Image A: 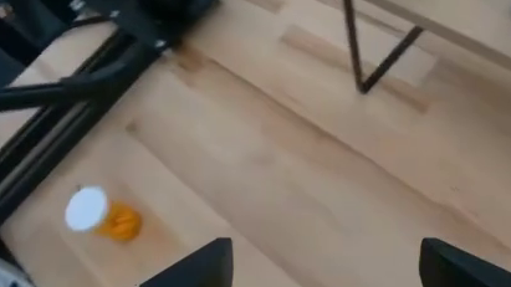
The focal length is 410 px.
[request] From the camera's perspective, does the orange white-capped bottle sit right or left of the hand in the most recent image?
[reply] left
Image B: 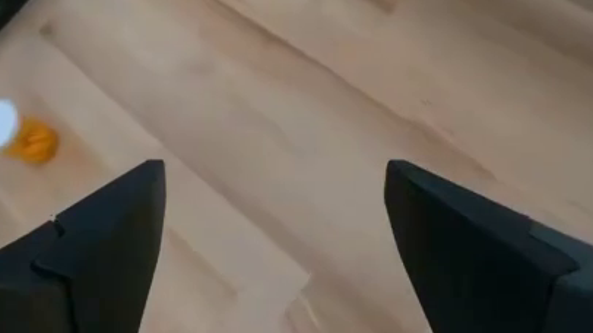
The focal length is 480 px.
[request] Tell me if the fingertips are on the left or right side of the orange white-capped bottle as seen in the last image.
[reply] right
